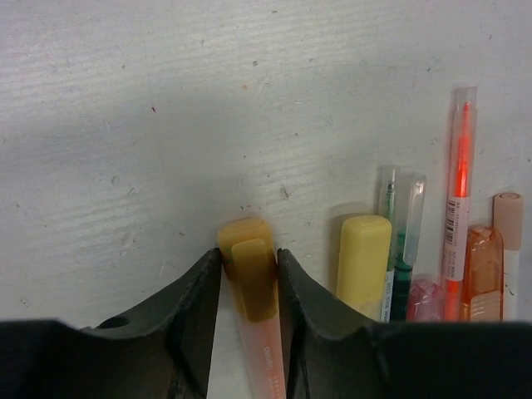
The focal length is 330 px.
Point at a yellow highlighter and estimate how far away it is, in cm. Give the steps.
Location: (366, 234)
Edges: (339, 263), (386, 269)
Size in the image = √((386 - 339)² + (269 - 263)²) = 47 px
Actual size ≈ 2.2 cm
Depth = focal length · actual size / size in the image = 330 · 2.2 / 47 = 15.4 cm
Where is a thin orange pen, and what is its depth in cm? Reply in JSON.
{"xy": [464, 118], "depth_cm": 15.1}
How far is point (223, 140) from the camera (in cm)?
13.6
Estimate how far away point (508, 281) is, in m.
0.183
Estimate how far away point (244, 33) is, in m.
0.126
